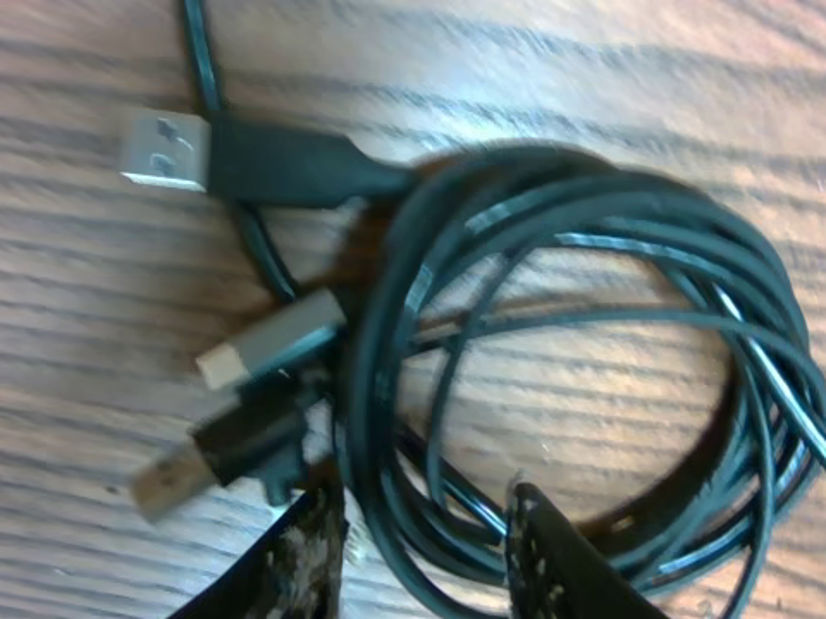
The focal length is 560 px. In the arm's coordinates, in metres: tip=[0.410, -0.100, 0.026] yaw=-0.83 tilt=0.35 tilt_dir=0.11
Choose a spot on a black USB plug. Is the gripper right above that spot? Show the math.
Black USB plug: pixel (253, 162)
Where the gripper would land: (405, 453)
Error right in the image: about -0.028 m
Error up in the image: about 0.058 m
Image right, in the arm's axes = (cos(yaw), sin(yaw)) = (cos(-0.83), sin(-0.83)) = (0.675, -0.738)
Image up, in the arm's axes = (-sin(yaw), cos(yaw)) = (0.738, 0.675)
Move = error right * image right + error up * image up = -0.028 * (0.675, -0.738) + 0.058 * (0.738, 0.675) = (0.024, 0.060) m
Target = tip + move = (0.410, -0.100) + (0.024, 0.060) = (0.434, -0.040) m
Distance to move = sqrt(0.024^2 + 0.060^2) = 0.065 m
Lined up (within 0.02 m)? 0.065 >= 0.02, so no
